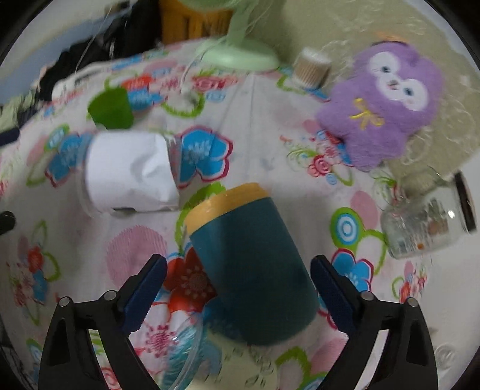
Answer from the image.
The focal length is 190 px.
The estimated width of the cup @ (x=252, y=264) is 61 mm.
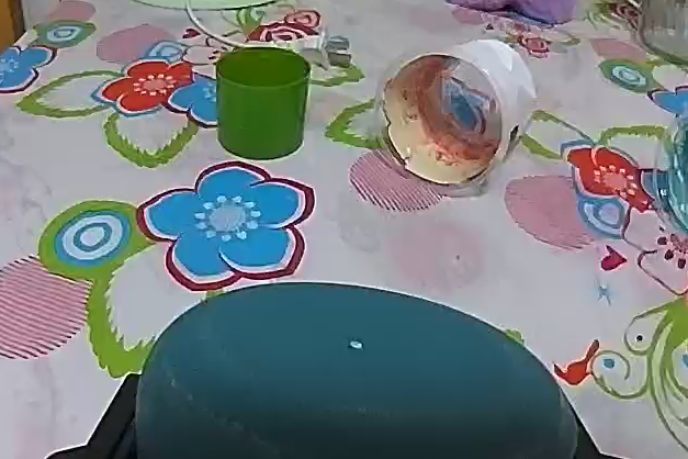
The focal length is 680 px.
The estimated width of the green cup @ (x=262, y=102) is 48 mm.
